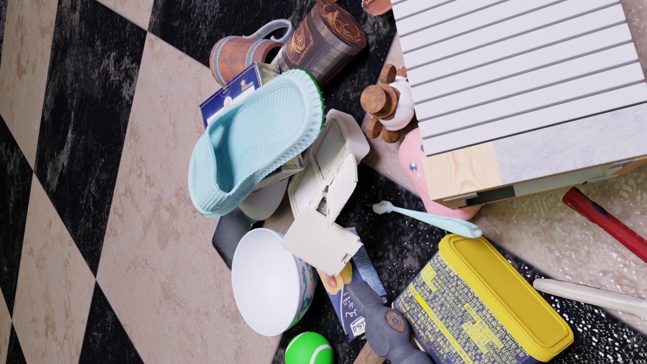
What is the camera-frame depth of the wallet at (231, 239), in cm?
77.4
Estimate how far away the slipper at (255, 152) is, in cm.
55.1
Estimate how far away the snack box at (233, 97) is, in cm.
62.0
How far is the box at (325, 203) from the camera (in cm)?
56.2
